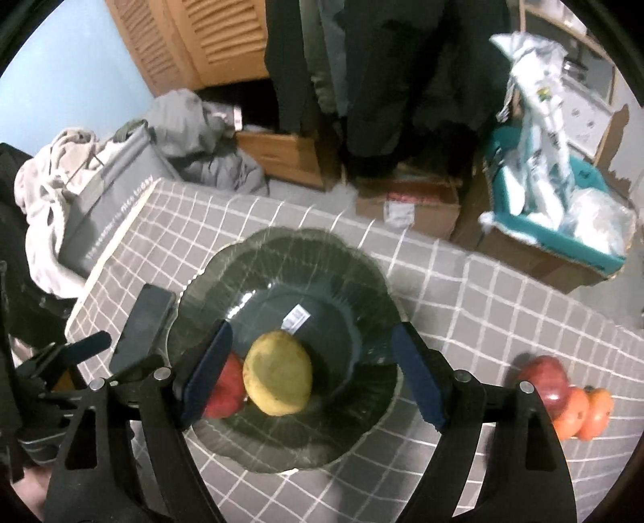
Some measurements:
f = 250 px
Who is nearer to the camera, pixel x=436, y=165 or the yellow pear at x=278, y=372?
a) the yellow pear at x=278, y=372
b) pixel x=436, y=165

a) the yellow pear at x=278, y=372

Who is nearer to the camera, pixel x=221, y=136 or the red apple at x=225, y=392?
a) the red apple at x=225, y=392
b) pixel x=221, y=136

a) the red apple at x=225, y=392

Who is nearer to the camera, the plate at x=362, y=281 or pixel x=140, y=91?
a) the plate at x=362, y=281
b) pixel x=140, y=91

a) the plate at x=362, y=281

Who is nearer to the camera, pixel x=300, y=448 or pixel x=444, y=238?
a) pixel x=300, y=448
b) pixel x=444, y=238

a) pixel x=300, y=448

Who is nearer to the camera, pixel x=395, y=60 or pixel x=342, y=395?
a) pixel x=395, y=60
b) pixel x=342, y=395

b) pixel x=342, y=395

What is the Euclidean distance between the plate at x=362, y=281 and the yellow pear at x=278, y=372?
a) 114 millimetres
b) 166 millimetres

a) 114 millimetres

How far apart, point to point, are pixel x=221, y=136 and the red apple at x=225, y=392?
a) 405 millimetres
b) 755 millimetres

b) 755 millimetres

